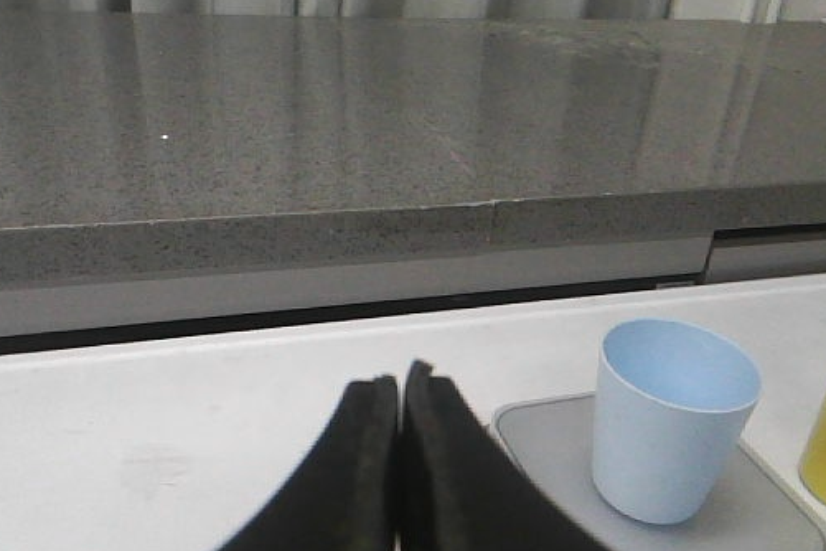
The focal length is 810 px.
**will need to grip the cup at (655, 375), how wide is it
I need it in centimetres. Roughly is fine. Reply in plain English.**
Roughly 7 cm.

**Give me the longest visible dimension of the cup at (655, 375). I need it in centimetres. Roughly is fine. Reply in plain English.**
It's 10 cm long.

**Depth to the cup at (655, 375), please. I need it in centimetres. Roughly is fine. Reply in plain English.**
The cup at (655, 375) sits about 41 cm away.

